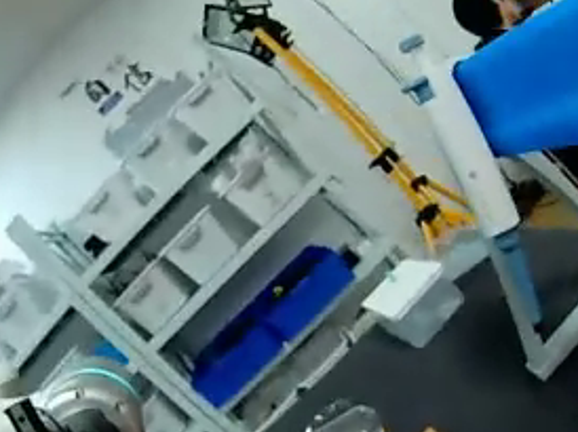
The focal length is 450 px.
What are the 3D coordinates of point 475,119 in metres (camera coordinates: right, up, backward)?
(0.130, 0.073, -0.289)

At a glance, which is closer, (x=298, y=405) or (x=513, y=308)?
(x=513, y=308)

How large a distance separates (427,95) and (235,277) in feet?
7.224

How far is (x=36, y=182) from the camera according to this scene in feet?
7.444

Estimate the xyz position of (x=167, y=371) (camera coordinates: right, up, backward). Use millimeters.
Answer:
(-526, -669, -1798)

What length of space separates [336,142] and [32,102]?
177.9 centimetres

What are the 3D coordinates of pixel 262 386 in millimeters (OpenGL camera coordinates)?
(-123, -832, -2069)

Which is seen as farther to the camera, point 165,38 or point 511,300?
point 165,38

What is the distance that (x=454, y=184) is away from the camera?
2.549 m

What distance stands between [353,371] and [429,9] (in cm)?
271.5

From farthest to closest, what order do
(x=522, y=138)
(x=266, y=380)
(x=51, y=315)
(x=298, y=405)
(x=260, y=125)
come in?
(x=260, y=125), (x=266, y=380), (x=51, y=315), (x=298, y=405), (x=522, y=138)

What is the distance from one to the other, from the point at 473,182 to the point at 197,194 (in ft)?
6.737

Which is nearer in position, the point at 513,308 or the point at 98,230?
the point at 513,308

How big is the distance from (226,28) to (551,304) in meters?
1.909

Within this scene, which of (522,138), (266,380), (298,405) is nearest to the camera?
(522,138)

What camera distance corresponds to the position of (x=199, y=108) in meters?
1.909

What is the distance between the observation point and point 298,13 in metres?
2.505

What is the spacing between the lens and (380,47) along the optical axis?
8.414ft

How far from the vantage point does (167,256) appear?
6.059ft

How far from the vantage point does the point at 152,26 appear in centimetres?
241.4

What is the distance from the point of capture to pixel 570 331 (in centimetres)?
35.1

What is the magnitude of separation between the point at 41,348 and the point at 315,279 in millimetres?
1430

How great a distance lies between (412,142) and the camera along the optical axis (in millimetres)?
2528
